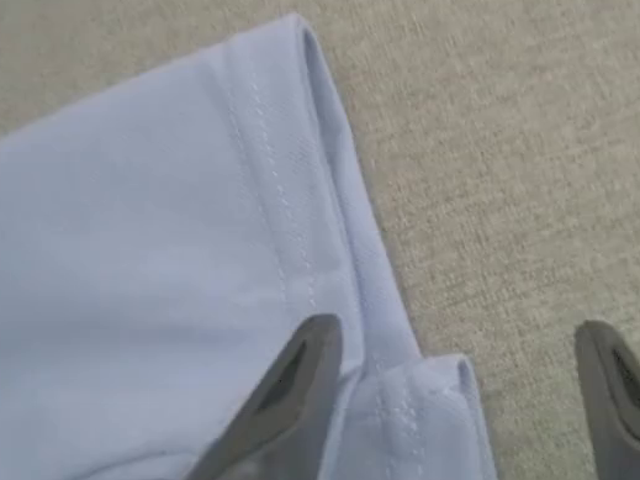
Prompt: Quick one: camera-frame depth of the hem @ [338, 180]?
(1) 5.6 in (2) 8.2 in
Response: 1

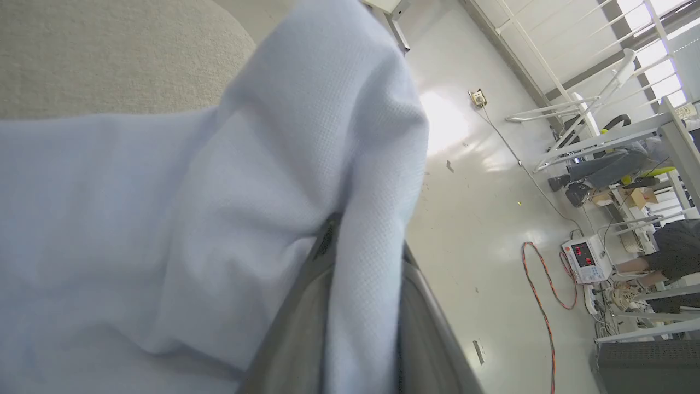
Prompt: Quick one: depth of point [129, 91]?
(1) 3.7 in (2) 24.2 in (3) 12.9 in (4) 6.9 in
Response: 4

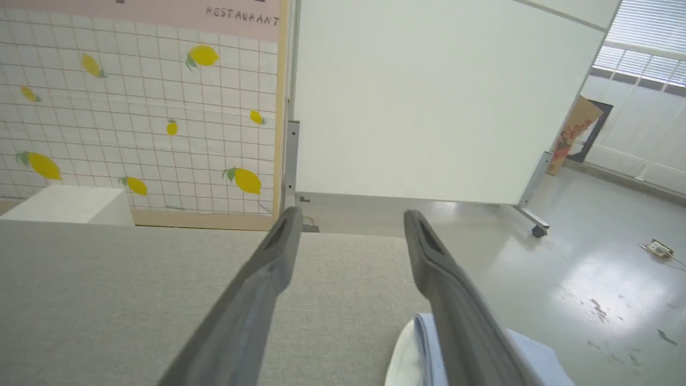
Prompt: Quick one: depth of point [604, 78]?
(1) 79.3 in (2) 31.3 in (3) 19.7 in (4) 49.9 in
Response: 1

